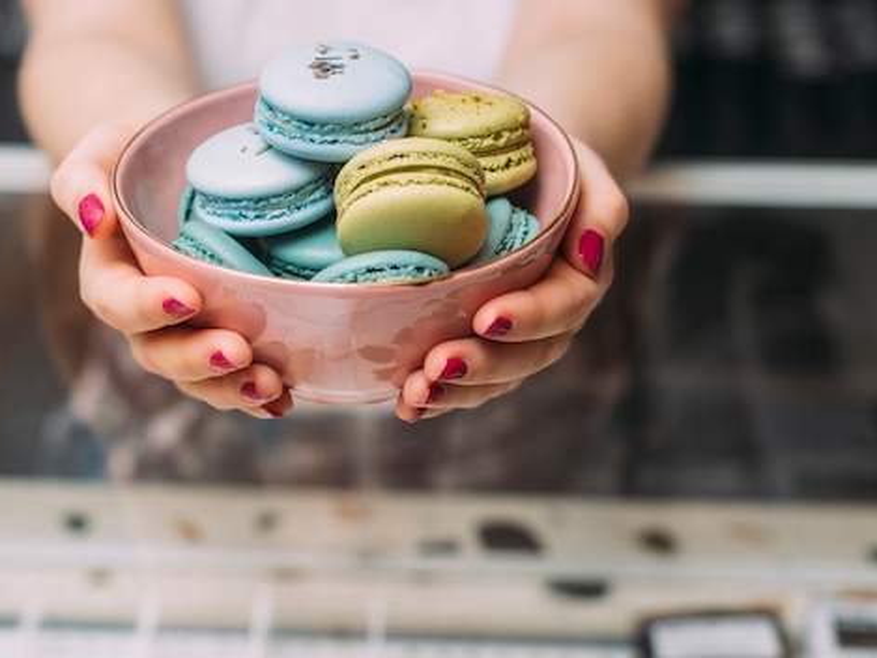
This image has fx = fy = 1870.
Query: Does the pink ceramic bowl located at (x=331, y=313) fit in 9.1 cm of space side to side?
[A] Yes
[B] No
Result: [B]
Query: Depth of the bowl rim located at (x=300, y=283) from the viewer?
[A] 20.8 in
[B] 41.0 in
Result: [A]
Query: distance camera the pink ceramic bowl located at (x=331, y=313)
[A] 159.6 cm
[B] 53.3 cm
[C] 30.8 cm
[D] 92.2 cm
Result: [B]
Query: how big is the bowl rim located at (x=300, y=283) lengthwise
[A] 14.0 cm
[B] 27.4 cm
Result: [A]
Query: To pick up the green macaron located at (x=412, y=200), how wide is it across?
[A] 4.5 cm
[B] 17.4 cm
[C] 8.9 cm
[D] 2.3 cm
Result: [A]
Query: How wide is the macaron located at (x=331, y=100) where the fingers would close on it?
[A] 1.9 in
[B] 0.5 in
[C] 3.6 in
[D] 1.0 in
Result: [A]
